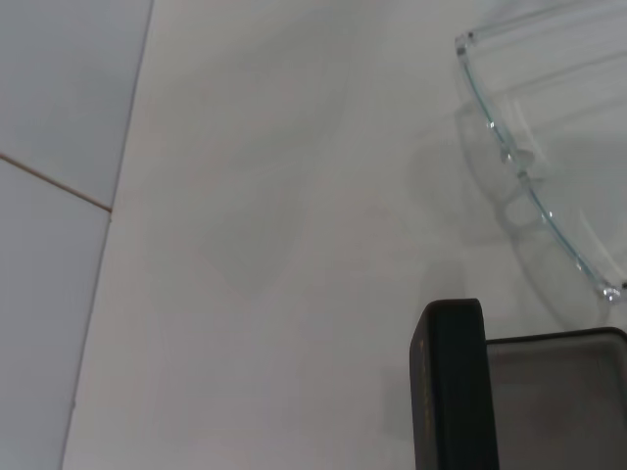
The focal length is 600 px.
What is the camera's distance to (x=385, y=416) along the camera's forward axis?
27.4cm

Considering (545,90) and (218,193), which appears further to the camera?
(218,193)

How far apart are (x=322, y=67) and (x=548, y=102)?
145 millimetres

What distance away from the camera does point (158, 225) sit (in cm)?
40.6

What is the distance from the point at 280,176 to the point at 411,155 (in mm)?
85

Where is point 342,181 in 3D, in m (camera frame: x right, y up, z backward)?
(0.020, 0.032, -0.335)

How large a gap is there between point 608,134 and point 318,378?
0.575 ft

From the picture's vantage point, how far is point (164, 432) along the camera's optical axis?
1.123 ft

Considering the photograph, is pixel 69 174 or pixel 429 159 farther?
pixel 69 174

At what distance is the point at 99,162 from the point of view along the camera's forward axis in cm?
43.3

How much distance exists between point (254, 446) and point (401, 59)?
22.7 centimetres

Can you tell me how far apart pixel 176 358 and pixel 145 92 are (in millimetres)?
221

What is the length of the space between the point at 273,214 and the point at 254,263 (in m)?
0.03

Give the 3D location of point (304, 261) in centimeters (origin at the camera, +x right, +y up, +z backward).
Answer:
(-0.2, -1.4, -33.0)

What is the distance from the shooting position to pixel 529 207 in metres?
0.27

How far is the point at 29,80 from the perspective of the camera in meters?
0.40

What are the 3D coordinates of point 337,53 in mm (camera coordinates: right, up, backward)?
(19, 115, -372)

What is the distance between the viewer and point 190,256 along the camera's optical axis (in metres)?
0.38

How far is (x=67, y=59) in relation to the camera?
0.42m

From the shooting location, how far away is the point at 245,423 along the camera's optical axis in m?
0.32
